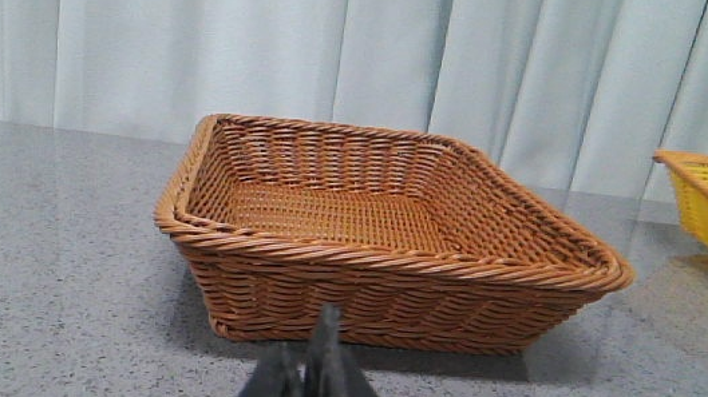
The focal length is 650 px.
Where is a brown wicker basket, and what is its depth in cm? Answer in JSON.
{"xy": [399, 227], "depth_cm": 53.1}
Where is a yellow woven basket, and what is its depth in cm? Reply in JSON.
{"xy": [700, 194], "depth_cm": 56.3}
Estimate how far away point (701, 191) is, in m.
0.560
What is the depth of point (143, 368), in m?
0.307
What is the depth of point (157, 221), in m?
0.306
